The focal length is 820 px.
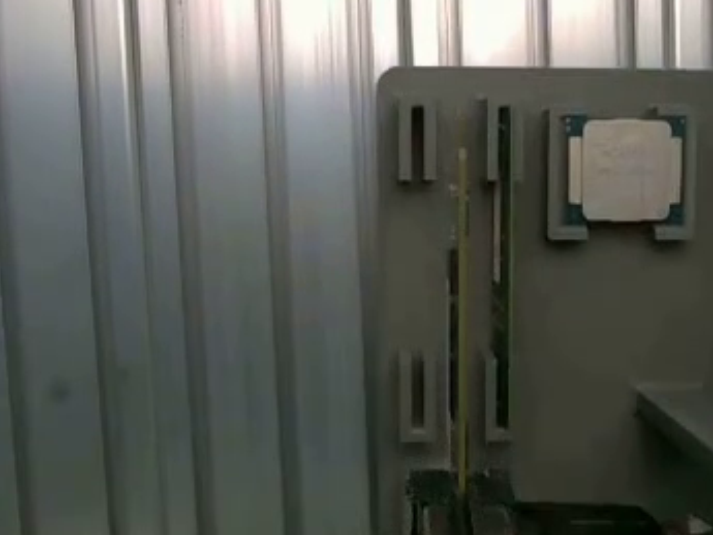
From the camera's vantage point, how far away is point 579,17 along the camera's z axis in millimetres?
352

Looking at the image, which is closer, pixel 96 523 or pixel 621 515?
pixel 621 515

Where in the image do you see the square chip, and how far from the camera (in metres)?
[625, 174], 0.337 metres

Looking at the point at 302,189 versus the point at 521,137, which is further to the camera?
the point at 302,189

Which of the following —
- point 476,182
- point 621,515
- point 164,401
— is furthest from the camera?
point 164,401

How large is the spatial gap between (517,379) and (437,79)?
13.6 cm

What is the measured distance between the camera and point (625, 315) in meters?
0.356

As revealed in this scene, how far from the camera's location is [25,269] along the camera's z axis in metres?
0.370

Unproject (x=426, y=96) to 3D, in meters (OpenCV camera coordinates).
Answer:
(0.029, -0.070, 0.328)

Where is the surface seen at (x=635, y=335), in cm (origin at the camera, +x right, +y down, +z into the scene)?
(12.5, 3.1, 35.7)

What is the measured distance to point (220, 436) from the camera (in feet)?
1.232

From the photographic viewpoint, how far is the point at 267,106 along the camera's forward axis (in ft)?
1.187

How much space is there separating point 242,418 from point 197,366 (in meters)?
0.031

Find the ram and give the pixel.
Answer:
(463, 292)

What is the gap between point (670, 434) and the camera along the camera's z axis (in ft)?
1.053

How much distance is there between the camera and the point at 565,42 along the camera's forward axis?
0.353 metres

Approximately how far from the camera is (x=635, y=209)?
33.9 centimetres

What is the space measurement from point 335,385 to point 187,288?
0.260ft

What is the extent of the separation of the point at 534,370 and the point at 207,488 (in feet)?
0.515
